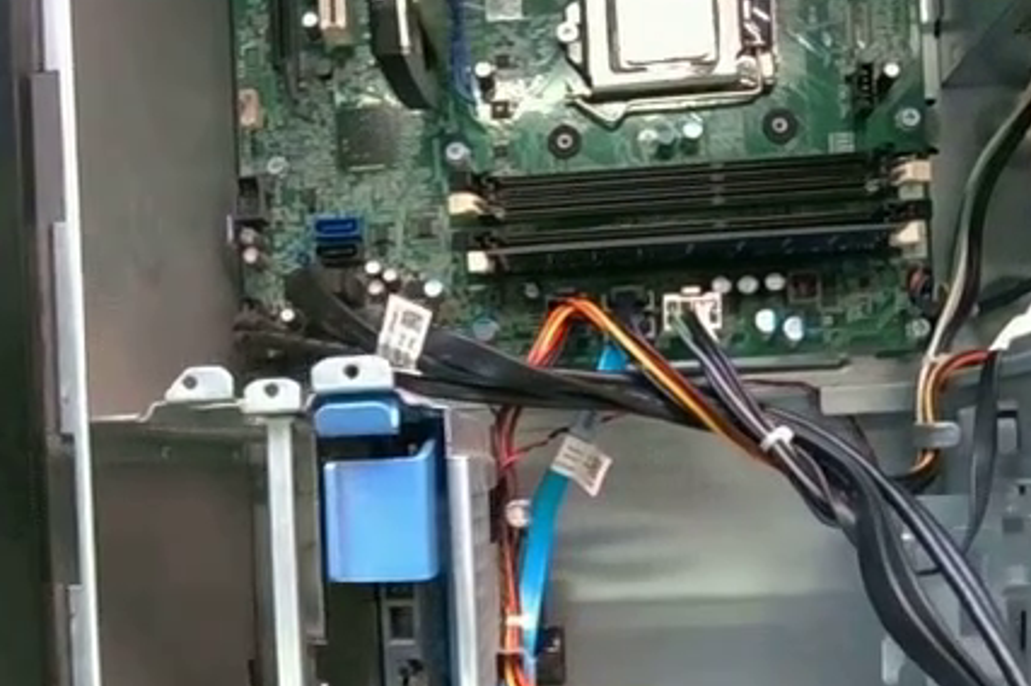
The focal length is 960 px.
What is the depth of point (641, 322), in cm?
32.6
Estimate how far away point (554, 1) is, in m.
0.339
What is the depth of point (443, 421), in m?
0.214
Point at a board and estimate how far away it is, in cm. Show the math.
Pixel: (334, 146)
Edge pixels: (240, 121), (925, 121)
Span in the image = 925 - 240 = 685 px
True span ≈ 24.1 cm
Distance from the camera = focal length × true span / span in the image = 960 × 24.1 / 685 = 33.8 cm
